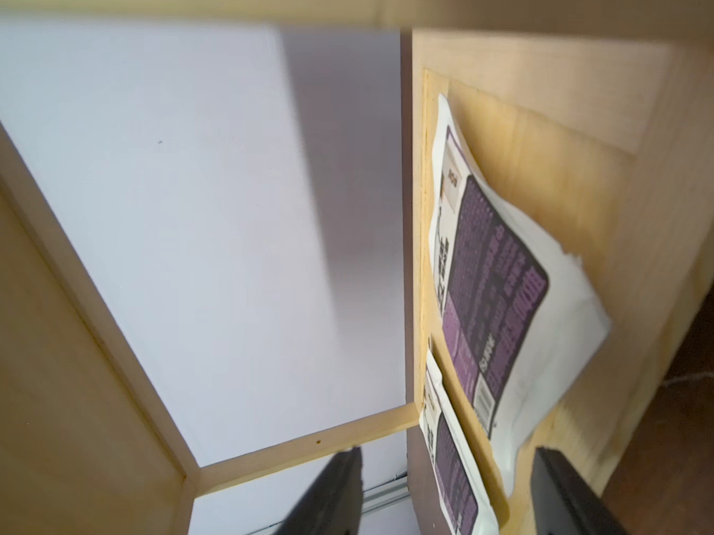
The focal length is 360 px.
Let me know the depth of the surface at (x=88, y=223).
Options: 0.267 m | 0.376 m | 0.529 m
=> 0.376 m
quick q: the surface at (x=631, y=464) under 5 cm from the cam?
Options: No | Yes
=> No
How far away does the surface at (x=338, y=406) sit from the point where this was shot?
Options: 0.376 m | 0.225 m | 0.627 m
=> 0.627 m
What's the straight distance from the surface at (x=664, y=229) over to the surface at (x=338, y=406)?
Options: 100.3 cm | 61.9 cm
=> 61.9 cm
